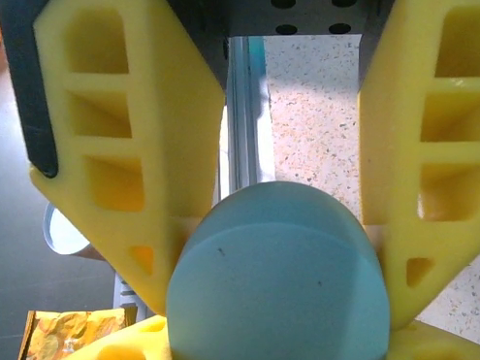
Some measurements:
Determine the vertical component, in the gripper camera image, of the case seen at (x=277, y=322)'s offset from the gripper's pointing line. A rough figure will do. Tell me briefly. 1 in up in the tool frame.
